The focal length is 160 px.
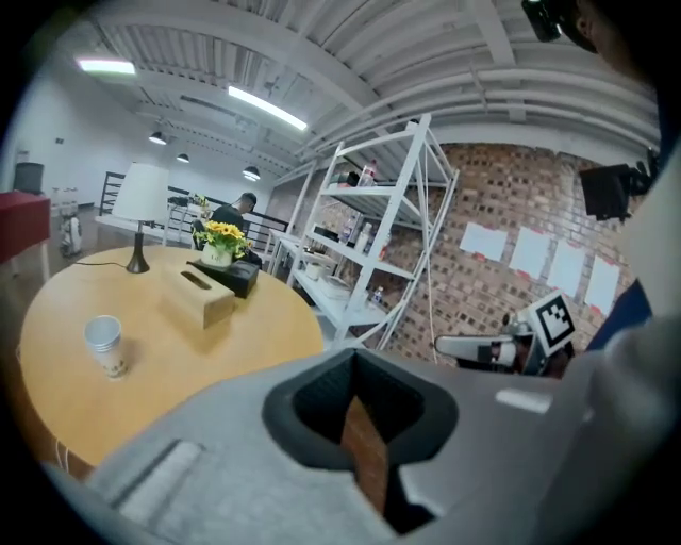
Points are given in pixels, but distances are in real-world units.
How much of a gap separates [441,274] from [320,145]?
9.304 ft

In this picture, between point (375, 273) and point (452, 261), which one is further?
point (375, 273)

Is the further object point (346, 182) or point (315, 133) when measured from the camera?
point (315, 133)

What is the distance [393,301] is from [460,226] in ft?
2.551

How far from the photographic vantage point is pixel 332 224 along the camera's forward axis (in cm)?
221.4

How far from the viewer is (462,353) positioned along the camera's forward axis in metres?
0.161

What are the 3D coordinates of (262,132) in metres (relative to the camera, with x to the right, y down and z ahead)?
(-1.660, -2.795, 2.370)

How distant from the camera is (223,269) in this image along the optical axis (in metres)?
0.491

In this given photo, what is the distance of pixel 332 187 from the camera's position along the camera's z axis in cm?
127.9

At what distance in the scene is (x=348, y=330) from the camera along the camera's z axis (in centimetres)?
158.6

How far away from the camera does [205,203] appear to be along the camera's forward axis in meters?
1.806

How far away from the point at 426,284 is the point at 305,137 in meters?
3.185

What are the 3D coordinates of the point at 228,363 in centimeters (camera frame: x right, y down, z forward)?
(-24.9, 19.1, 27.0)

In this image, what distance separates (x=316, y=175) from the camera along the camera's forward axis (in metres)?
2.971

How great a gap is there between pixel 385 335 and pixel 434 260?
71.0cm

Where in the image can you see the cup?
(104, 346)

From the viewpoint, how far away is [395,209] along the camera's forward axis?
755 millimetres

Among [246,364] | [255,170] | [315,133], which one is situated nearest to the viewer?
[246,364]
